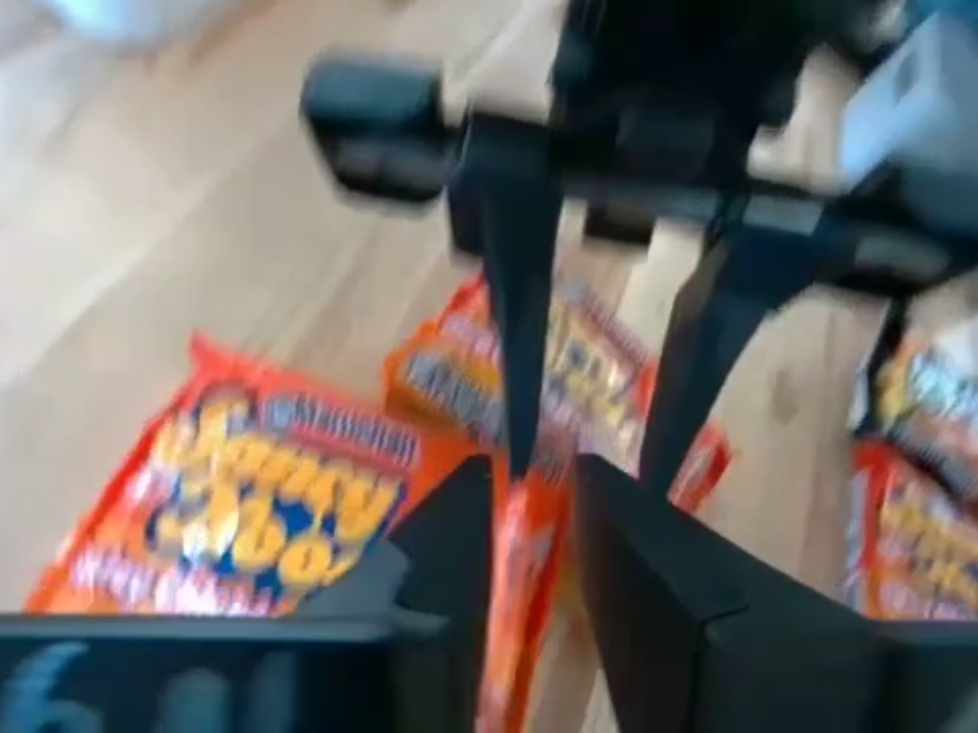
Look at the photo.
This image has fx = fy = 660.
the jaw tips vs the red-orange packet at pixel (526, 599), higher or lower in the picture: Higher.
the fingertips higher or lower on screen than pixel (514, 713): Higher.
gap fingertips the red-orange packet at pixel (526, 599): 9.5 cm.
